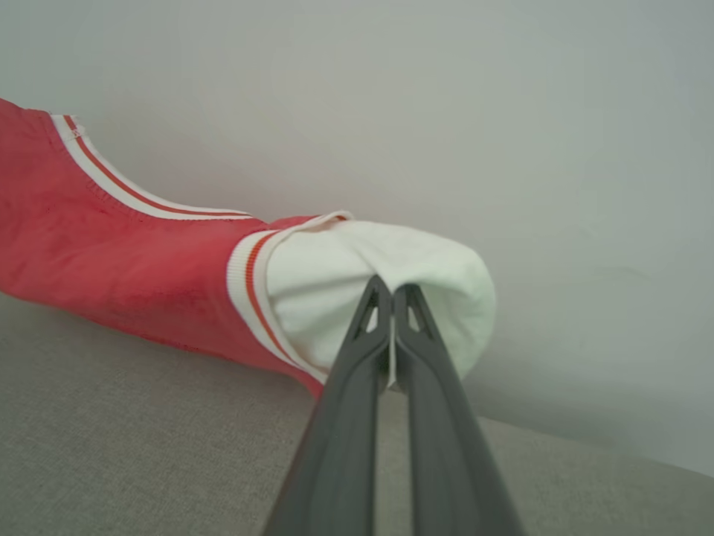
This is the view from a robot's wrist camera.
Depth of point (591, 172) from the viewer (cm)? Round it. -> 26 cm
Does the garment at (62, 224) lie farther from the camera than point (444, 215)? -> no
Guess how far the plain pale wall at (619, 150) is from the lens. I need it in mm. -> 250 mm
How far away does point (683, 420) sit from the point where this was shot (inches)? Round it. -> 15 in
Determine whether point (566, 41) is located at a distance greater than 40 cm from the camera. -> no
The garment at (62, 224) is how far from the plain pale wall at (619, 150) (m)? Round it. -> 0.37 m
